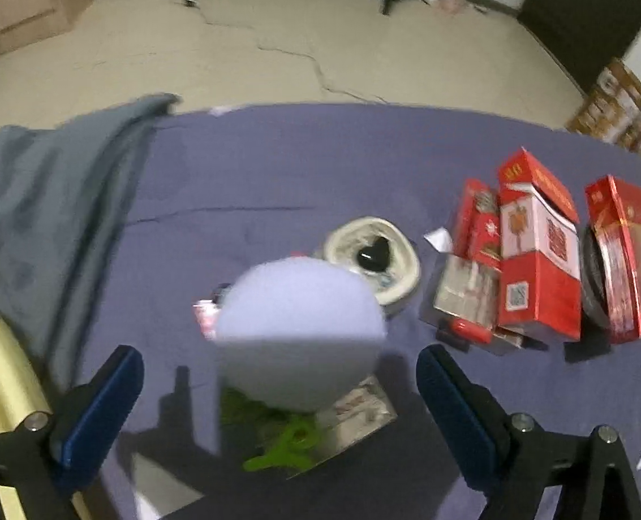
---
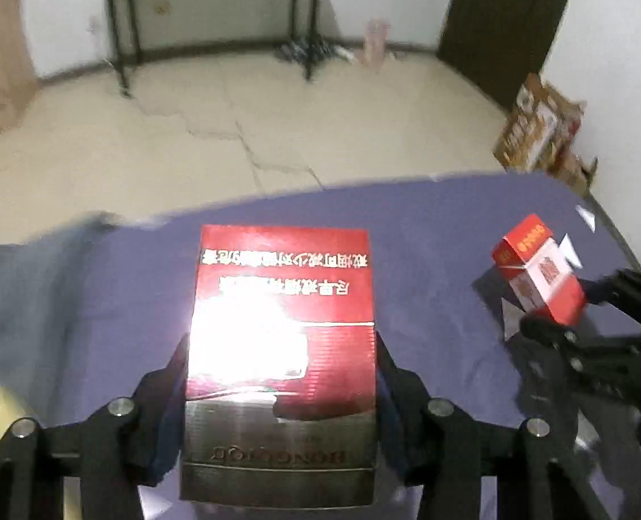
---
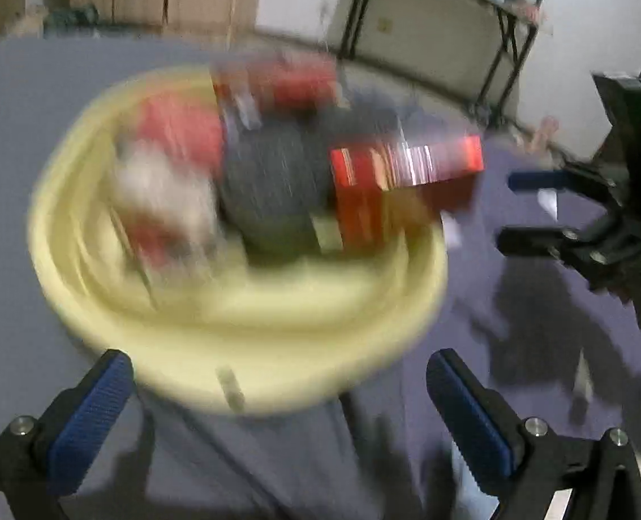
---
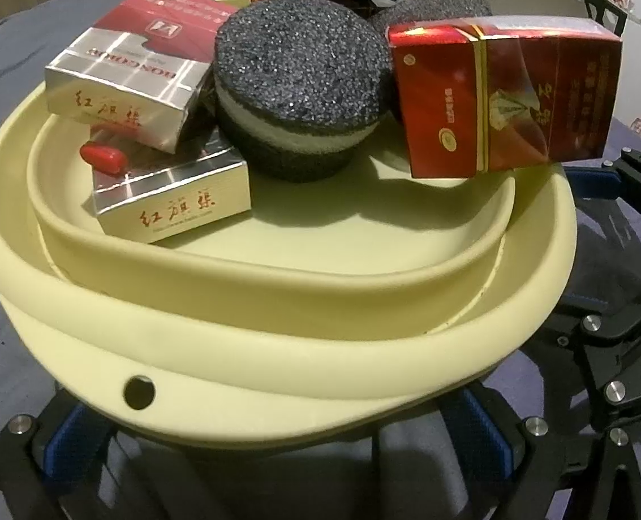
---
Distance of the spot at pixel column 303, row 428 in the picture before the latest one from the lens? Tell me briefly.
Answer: I'd estimate 19.2 centimetres.
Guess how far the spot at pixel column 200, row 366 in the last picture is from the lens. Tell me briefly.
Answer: The depth is 6.5 centimetres.
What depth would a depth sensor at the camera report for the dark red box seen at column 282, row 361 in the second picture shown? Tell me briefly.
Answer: Its depth is about 9.7 centimetres.
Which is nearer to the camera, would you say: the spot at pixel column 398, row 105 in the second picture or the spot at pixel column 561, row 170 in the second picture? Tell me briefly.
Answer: Should be the spot at pixel column 561, row 170 in the second picture.
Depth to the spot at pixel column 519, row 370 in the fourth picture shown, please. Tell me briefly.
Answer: It's 12.0 centimetres away.
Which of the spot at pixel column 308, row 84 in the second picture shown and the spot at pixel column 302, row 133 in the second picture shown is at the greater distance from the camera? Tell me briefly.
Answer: the spot at pixel column 308, row 84 in the second picture shown
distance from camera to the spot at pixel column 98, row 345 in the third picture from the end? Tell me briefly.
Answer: Looks like 20.0 centimetres.
